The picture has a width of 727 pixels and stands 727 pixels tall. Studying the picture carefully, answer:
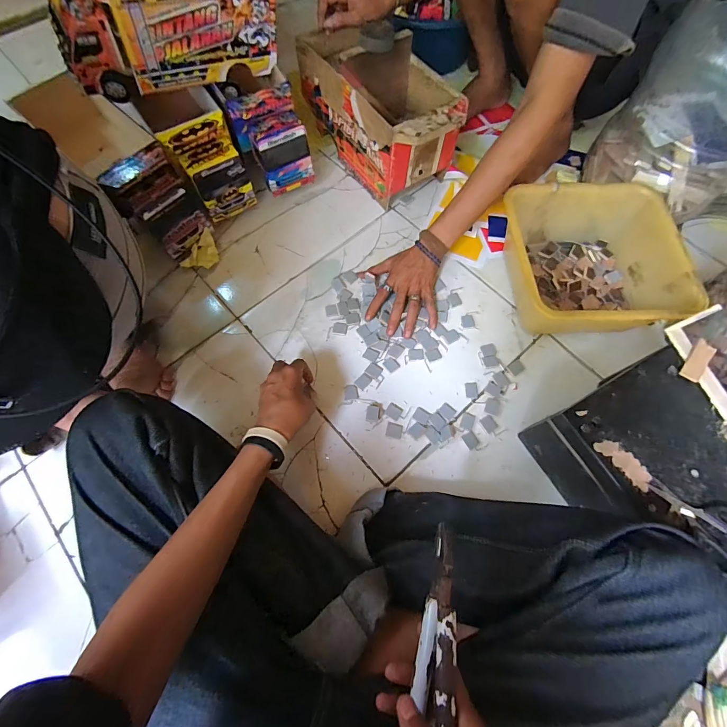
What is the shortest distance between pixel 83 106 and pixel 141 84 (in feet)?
0.545

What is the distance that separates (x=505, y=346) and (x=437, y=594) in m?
0.438

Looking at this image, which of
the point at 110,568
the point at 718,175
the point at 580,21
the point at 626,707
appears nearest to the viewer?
the point at 626,707

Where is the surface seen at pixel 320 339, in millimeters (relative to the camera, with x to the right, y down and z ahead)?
(-76, -43, 647)

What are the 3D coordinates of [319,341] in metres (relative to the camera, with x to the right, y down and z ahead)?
(-0.079, -0.040, 0.646)

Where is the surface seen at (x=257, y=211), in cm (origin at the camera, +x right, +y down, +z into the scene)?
(-22.2, -31.8, 75.8)

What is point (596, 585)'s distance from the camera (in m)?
0.346

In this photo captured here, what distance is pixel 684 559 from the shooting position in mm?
338

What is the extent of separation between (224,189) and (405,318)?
41.8 cm

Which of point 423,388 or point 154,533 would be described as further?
point 423,388

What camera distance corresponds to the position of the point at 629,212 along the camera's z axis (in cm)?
64.7

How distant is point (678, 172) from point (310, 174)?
65.8 cm

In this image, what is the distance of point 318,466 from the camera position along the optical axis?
56.5cm

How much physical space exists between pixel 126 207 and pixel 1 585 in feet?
1.910

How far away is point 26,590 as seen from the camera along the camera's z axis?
50.7cm

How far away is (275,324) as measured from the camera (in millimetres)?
659

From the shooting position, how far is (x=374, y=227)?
74.1cm

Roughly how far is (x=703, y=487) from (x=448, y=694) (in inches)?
15.25

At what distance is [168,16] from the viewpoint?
1.751 feet

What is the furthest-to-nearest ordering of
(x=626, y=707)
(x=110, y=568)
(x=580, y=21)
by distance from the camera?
(x=580, y=21) → (x=110, y=568) → (x=626, y=707)

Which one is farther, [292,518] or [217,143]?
[217,143]

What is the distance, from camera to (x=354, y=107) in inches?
26.15

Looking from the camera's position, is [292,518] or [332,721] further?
[292,518]
